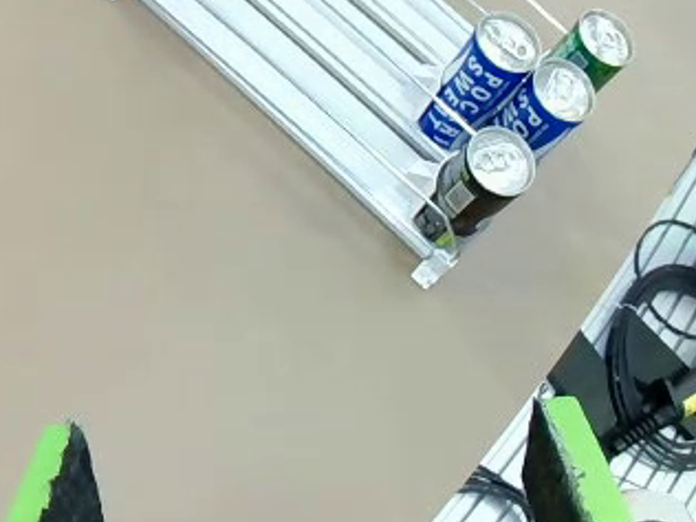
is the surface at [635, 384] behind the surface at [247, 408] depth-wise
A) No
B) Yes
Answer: B
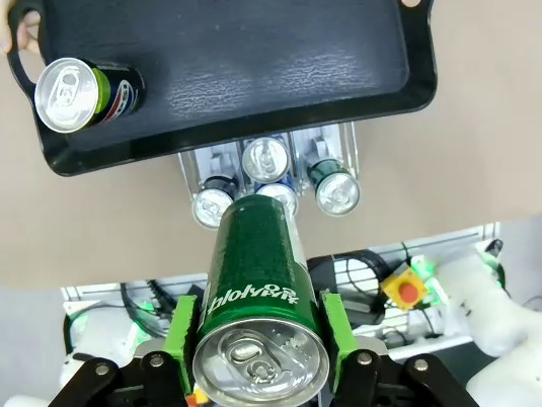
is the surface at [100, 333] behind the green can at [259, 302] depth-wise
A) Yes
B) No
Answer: A
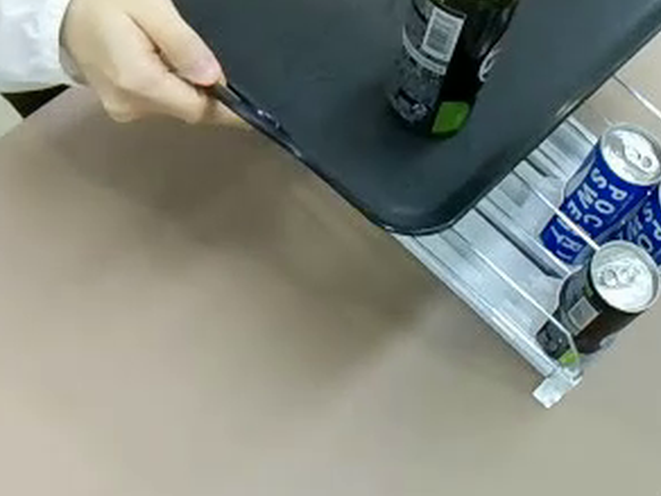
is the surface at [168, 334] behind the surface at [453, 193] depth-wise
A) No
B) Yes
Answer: B
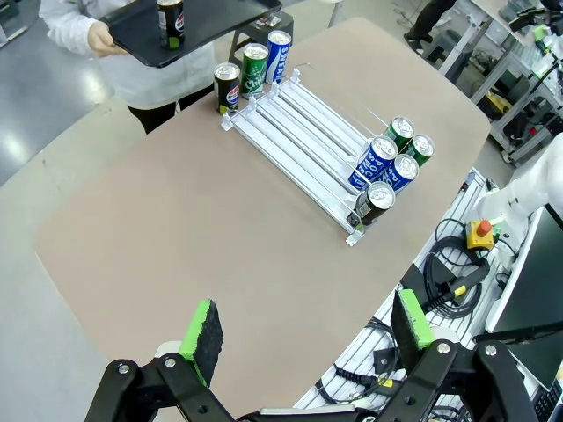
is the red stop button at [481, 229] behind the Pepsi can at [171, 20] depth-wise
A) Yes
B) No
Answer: A
